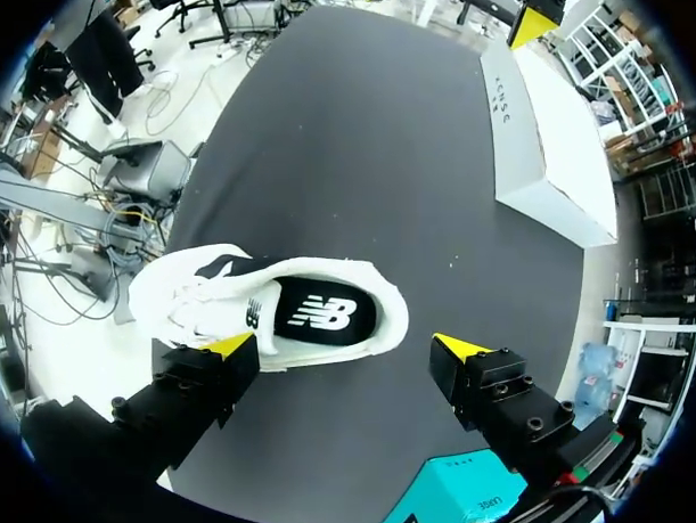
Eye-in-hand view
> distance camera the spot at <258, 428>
The camera is separated from the spot at <258, 428> by 238 mm.
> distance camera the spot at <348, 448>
The camera is separated from the spot at <348, 448> by 249 mm.
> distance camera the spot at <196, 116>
The camera is separated from the spot at <196, 116> by 971 mm.
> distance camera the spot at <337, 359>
The camera is separated from the spot at <337, 359> by 179 mm.
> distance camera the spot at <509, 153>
The camera is separated from the spot at <509, 153> by 263 mm.
